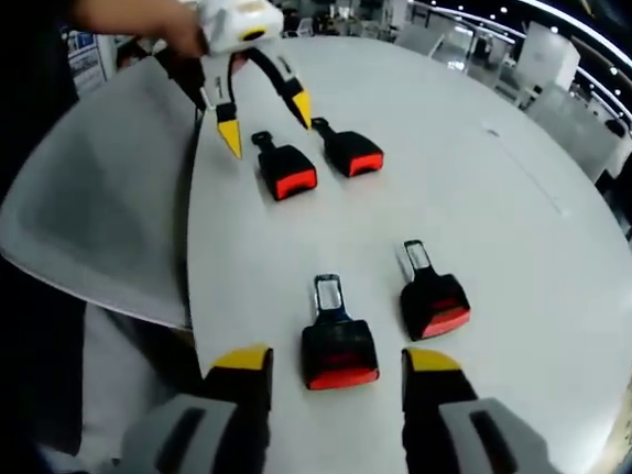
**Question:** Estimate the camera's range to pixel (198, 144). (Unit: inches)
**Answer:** 12.8 inches

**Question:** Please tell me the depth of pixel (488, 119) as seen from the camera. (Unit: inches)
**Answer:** 17.8 inches

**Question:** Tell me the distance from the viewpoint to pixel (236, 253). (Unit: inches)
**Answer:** 8.2 inches

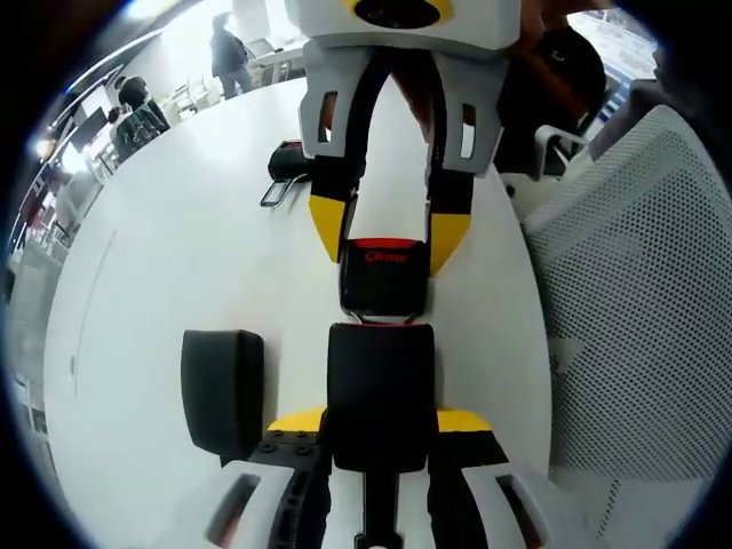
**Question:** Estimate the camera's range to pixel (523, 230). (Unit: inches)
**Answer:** 7.1 inches

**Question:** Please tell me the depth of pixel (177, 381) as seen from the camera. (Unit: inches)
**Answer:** 5.0 inches

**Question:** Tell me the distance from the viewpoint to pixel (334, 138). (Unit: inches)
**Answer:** 4.0 inches

